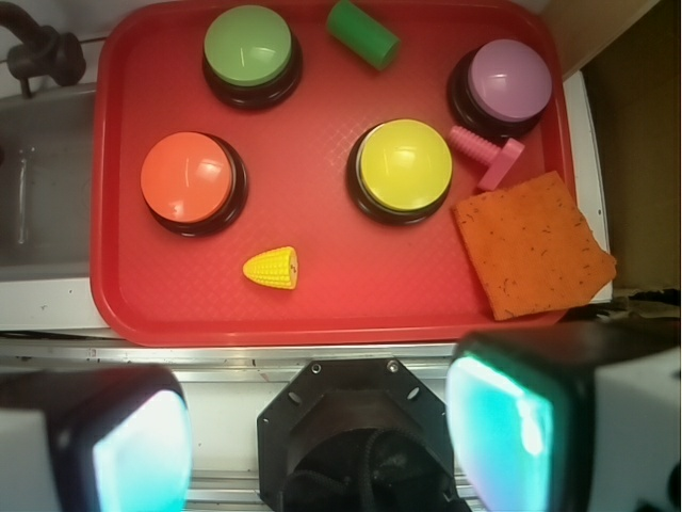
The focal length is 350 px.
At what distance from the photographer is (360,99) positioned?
31.7cm

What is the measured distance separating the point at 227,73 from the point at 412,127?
6.25 inches

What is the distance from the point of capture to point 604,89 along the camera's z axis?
1.015ft

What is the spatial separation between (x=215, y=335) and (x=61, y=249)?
0.164m

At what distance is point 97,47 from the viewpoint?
1.032ft

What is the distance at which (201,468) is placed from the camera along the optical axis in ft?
0.947

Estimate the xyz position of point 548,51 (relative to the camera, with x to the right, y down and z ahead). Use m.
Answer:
(0.218, -0.204, 0.319)

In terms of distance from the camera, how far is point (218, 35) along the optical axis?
28.3cm

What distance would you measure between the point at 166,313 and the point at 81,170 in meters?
0.154

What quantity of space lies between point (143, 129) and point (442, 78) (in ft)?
0.916

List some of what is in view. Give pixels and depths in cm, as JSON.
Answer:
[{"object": "orange button", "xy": [191, 179], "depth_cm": 26.6}, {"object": "orange sponge cloth", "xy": [533, 244], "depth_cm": 30.1}, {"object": "purple button", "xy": [506, 81], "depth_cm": 29.4}, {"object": "small yellow toy corn cob", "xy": [271, 267], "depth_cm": 27.3}, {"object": "pale green button", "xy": [248, 48], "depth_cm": 28.2}, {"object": "pink bolt", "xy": [488, 155], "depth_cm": 30.3}]

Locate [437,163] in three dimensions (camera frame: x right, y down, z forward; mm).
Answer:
(92, -78, 281)

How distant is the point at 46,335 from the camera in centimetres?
29.4

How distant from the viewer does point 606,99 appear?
1.015 feet

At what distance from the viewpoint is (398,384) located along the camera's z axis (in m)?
0.287
